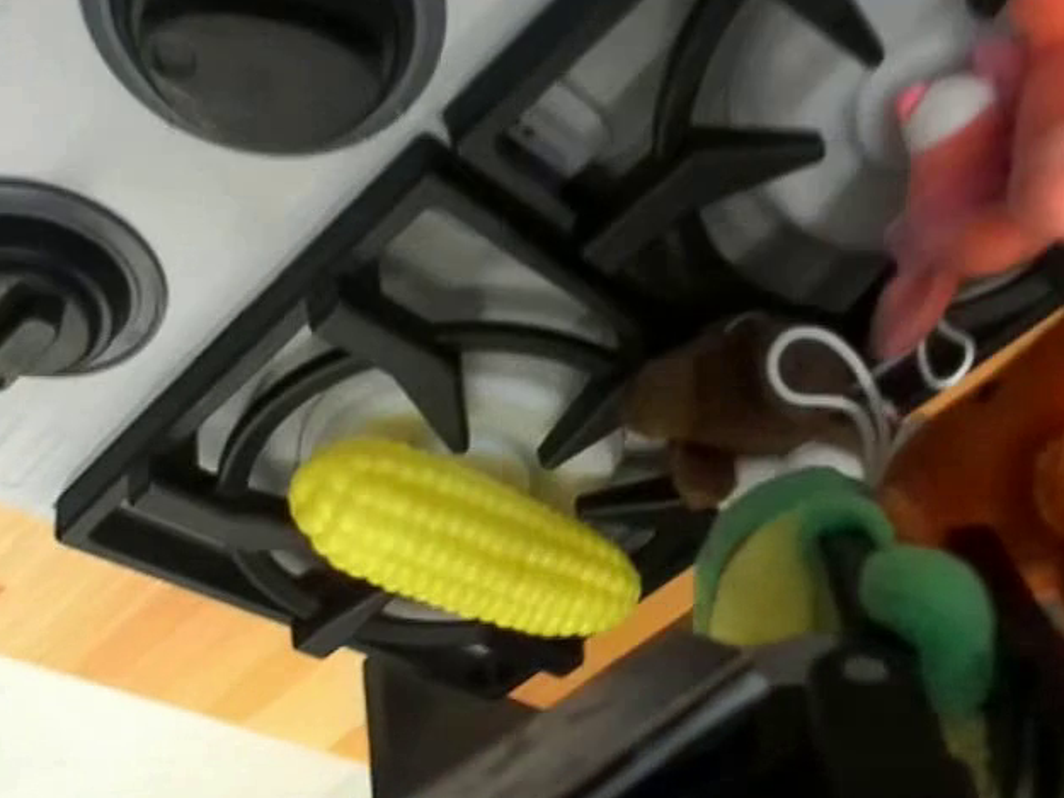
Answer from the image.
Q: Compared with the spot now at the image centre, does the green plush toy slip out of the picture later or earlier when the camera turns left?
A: earlier
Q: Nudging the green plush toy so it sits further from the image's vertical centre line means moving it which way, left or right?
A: right
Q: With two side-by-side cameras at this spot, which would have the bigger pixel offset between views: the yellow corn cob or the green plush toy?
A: the green plush toy
